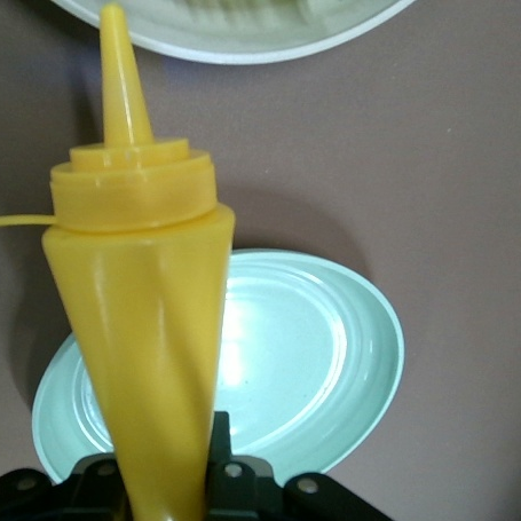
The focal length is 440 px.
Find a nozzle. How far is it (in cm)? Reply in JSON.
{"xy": [126, 125], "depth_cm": 9.0}
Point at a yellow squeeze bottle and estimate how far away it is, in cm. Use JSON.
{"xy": [139, 243], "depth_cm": 8.5}
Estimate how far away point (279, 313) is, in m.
0.234
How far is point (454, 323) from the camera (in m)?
0.288
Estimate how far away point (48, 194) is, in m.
0.179
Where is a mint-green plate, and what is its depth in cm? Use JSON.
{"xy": [313, 352], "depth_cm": 25.8}
